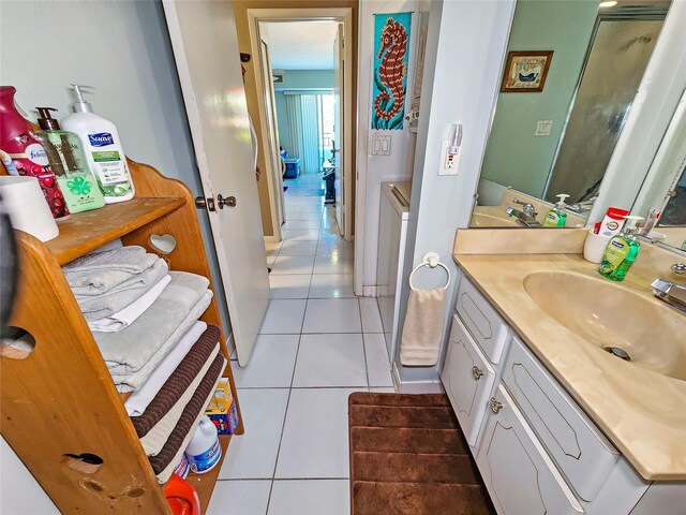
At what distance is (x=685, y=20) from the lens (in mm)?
827

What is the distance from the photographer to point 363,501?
1.07 m

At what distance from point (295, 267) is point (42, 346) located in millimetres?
2356

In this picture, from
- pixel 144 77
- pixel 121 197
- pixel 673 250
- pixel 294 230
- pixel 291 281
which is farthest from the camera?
pixel 294 230

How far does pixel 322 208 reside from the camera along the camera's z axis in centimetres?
469

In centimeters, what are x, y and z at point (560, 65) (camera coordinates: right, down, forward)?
(78, -69, 101)

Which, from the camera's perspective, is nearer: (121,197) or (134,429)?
(134,429)

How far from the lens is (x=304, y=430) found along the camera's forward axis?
4.36ft

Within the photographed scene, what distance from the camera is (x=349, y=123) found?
108 inches

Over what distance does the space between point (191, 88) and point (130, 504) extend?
1.26 metres

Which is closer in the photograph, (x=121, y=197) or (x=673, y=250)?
(x=121, y=197)

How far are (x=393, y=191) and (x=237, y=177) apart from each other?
0.89 metres

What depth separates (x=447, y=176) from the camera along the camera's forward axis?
1043mm

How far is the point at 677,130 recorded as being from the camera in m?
0.86

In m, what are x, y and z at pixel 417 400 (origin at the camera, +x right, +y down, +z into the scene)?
(0.39, 0.74, 1.46)

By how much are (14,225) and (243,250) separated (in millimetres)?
1147

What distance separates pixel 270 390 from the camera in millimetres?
1531

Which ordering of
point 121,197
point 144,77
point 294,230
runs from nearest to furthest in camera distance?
point 121,197
point 144,77
point 294,230

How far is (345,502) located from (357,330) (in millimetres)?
996

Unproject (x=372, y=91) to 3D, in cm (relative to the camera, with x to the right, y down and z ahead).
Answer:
(18, -103, 174)

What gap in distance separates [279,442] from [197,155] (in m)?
1.29

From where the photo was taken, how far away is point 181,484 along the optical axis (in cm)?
93
